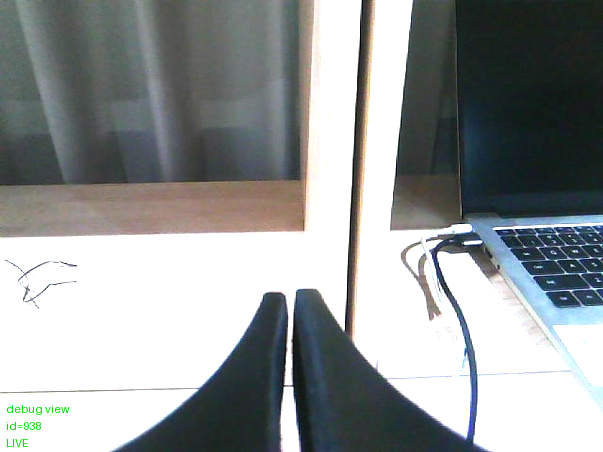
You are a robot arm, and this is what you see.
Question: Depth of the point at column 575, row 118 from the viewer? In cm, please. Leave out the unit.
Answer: 46.0

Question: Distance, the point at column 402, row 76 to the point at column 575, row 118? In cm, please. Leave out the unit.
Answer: 32.2

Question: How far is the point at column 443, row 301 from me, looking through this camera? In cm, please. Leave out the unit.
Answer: 34.9

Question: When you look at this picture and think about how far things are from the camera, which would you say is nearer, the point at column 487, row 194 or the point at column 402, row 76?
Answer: point at column 402, row 76

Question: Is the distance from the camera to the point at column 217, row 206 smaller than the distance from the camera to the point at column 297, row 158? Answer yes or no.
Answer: yes

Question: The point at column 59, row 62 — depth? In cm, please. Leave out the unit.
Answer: 56.8

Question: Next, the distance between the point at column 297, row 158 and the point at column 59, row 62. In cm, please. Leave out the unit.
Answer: 31.6

